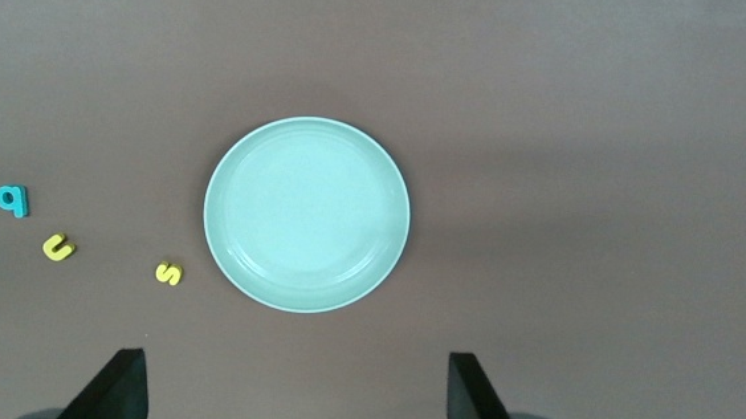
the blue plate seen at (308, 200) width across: 0.197 m
